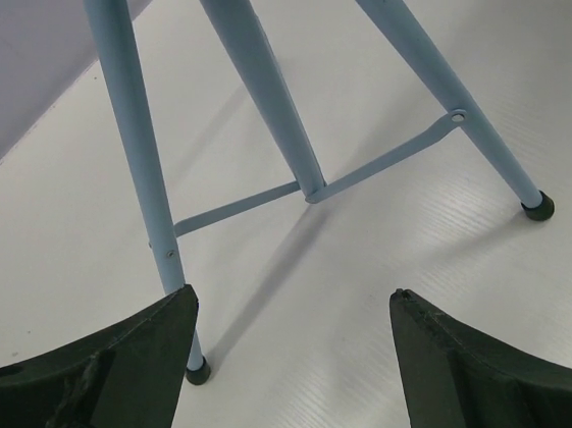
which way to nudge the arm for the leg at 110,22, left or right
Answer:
left
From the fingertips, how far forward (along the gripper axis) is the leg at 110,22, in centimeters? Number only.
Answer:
6.1
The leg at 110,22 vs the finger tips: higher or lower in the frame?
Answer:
higher
